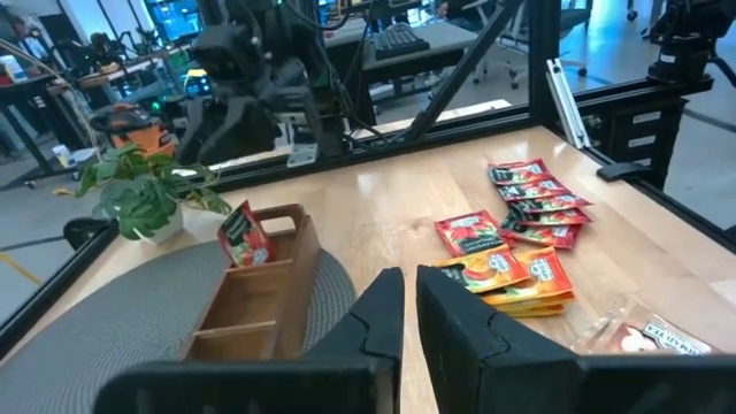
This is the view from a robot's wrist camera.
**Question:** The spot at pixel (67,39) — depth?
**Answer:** 150.9 inches

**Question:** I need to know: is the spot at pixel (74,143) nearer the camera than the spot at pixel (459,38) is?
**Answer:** no

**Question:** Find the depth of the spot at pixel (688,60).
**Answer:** 23.4 inches

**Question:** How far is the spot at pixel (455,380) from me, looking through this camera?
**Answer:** 2.9 inches

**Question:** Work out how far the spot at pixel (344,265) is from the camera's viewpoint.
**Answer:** 16.5 inches

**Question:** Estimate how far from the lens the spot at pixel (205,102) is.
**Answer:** 15.0 inches

